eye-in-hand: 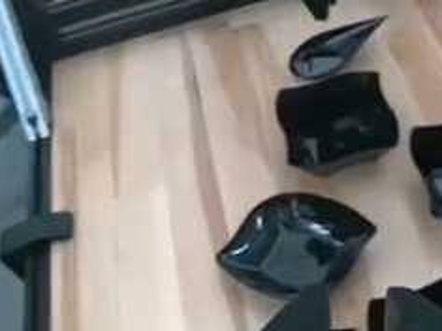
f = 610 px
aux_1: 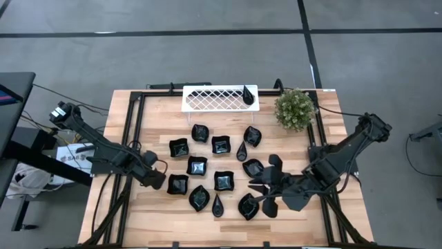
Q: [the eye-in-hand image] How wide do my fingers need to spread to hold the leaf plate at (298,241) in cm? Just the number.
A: 8.5
